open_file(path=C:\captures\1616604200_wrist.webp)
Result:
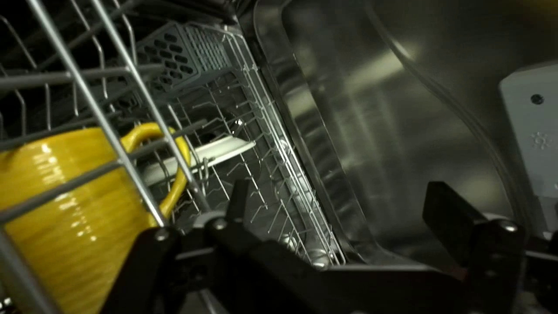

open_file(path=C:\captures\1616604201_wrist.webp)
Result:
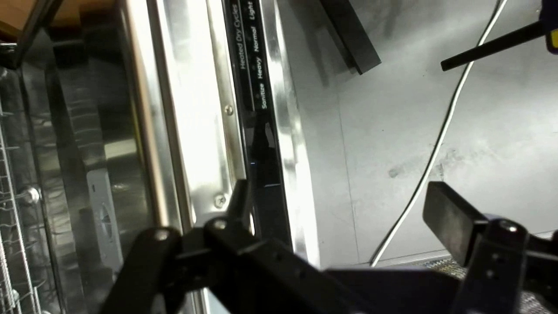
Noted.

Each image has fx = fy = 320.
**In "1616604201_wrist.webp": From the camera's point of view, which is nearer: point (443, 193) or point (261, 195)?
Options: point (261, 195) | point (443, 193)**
point (443, 193)

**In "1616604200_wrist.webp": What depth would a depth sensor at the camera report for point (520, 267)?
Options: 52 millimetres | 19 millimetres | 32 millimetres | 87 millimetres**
87 millimetres

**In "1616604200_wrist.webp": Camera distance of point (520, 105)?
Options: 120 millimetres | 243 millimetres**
243 millimetres

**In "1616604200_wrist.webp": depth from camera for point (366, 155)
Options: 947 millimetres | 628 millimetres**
628 millimetres

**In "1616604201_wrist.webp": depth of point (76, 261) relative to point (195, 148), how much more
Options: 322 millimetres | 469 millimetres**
469 millimetres

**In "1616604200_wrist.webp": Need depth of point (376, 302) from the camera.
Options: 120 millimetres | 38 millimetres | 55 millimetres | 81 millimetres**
81 millimetres

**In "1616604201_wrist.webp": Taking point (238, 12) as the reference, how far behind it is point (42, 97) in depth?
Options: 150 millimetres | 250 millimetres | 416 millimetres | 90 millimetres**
416 millimetres

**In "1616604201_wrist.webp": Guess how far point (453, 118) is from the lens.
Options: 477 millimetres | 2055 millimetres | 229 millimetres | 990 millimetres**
990 millimetres

